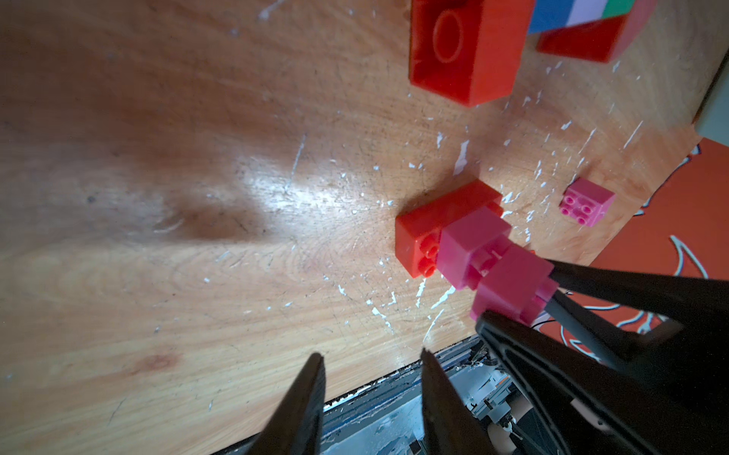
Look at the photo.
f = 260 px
With equal real widths, which would appear wider in the image: the pink brick seen at 586,204 or the red lego brick seen at 467,36? the red lego brick
If this photo were flipped horizontally, which side of the red lego brick seen at 467,36 would the pink brick seen at 586,204 appear on, left or right? left
Which of the red lego brick seen at 467,36 or the pink brick seen at 586,204 could a straight wire from the camera reach only using the longer length? the pink brick
Would moving the pink brick seen at 586,204 rightward in the camera view bring it horizontally closer to the red lego brick seen at 467,36? no
